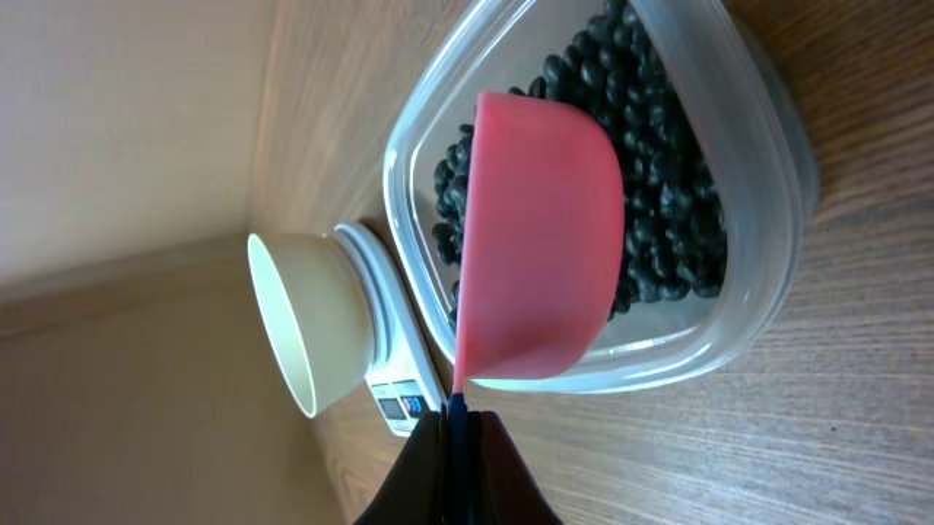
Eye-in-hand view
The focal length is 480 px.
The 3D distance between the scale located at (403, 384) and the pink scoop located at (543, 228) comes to 14.2 inches.
